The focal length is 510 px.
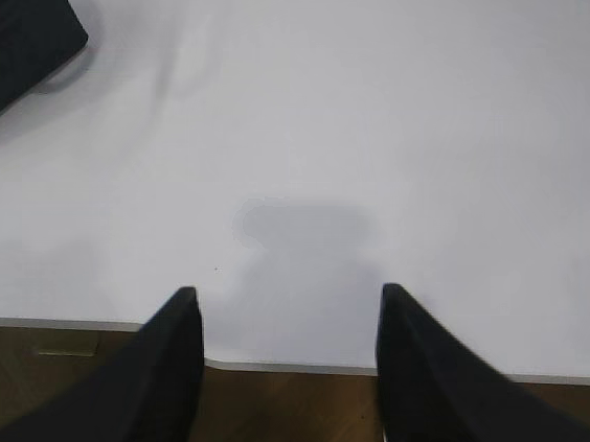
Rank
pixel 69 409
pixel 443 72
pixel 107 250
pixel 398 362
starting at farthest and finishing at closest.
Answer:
1. pixel 443 72
2. pixel 107 250
3. pixel 398 362
4. pixel 69 409

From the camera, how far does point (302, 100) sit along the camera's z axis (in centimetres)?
48.3

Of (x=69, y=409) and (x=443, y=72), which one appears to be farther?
(x=443, y=72)

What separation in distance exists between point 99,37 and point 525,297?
466mm

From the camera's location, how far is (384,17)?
0.559 meters

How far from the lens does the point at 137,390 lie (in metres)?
0.078

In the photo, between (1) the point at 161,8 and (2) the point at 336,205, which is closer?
(2) the point at 336,205

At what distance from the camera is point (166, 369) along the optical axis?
89 millimetres

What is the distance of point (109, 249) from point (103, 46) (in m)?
0.245

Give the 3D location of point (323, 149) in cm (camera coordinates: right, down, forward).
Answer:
(2.5, -6.2, 44.8)

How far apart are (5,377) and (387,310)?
3.855ft

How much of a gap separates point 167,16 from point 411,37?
26.1 cm

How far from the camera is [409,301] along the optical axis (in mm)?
110

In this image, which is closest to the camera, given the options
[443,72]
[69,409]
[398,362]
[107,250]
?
[69,409]

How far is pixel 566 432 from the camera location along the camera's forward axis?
6.7 centimetres

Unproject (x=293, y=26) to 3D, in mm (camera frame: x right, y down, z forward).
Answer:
(-2, -208, 546)

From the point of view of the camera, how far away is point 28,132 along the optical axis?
452 millimetres

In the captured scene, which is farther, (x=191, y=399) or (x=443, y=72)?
(x=443, y=72)

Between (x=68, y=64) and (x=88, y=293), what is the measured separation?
0.257m

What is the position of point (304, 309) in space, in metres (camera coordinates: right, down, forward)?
(0.007, 0.062, 0.362)

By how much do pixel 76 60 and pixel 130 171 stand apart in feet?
0.529

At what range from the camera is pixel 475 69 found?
1.679 ft

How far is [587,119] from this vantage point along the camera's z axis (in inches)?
18.67
